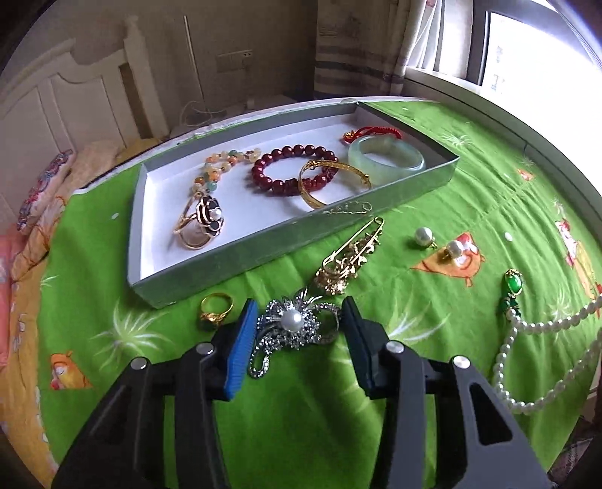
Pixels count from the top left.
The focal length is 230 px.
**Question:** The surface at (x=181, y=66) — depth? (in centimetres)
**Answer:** 59.9

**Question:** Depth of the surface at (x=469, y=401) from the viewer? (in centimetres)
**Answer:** 4.4

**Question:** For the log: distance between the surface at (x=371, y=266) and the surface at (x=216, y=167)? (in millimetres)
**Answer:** 172

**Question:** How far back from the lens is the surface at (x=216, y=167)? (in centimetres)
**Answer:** 21.0

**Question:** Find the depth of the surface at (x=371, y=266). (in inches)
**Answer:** 5.7

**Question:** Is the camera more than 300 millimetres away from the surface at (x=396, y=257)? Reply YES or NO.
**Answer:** NO

